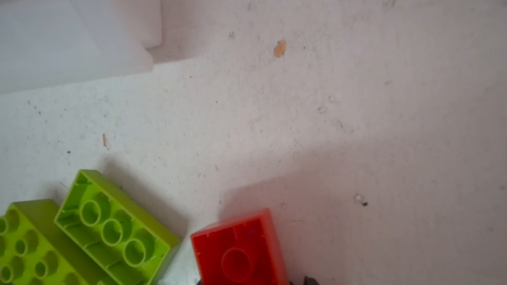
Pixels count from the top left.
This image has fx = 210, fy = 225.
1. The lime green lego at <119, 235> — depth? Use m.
0.113 m
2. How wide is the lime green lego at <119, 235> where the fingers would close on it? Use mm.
35 mm
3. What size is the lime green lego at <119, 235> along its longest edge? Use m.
0.063 m
